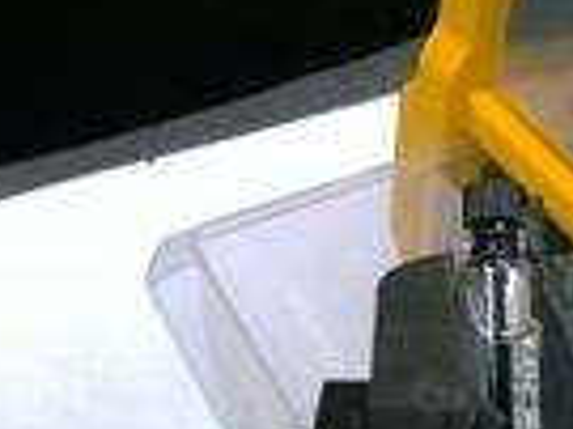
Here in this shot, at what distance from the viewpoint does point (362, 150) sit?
41.3 centimetres

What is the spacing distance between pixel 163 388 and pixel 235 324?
124 millimetres

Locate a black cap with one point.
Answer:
(494, 206)

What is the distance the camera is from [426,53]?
0.787ft

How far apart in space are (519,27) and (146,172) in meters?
0.21

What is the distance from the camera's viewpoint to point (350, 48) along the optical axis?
43.96 inches

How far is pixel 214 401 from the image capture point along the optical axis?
19.8cm

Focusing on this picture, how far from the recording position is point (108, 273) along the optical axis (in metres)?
0.36

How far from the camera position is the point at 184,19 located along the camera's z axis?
993 millimetres

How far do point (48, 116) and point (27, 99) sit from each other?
0.03m

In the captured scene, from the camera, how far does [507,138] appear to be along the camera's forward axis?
22.7 centimetres

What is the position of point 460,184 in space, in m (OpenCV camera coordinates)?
(0.048, -0.008, 0.251)

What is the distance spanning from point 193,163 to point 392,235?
0.17 m

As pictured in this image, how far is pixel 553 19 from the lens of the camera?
0.21 m

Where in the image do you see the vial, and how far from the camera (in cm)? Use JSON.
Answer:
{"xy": [502, 388], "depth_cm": 8.7}

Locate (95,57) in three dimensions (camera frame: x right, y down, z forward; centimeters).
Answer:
(-18.6, -15.6, 98.0)
